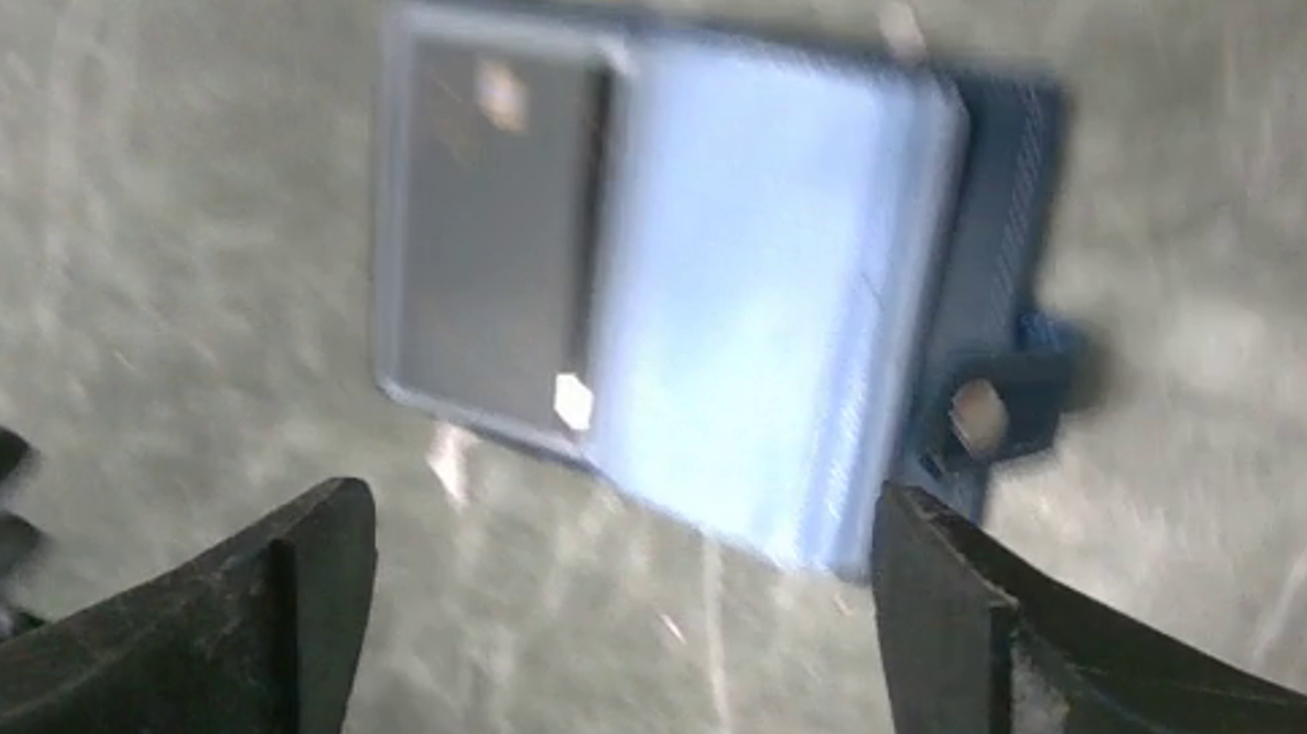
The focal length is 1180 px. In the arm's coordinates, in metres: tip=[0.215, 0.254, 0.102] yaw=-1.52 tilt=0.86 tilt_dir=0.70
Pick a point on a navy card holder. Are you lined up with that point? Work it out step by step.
Navy card holder: at (714, 214)
Going straight down, the gripper lands at: (894, 392)
Offset right in the picture ≈ -0.037 m
Offset up in the picture ≈ 0.031 m
Picture right, in the arm's axes = (cos(yaw), sin(yaw)) = (cos(-1.52), sin(-1.52)) = (0.051, -0.999)
Picture up, in the arm's axes = (-sin(yaw), cos(yaw)) = (0.999, 0.051)
Move = offset right × picture right + offset up × picture up = -0.037 × (0.051, -0.999) + 0.031 × (0.999, 0.051) = (0.029, 0.039) m
New position = tip + move = (0.215, 0.254) + (0.029, 0.039) = (0.244, 0.293) m
Length of the move = √(0.029² + 0.039²) = 0.049 m
Lined up (within 0.02 m)? 0.049 ≥ 0.02, so no
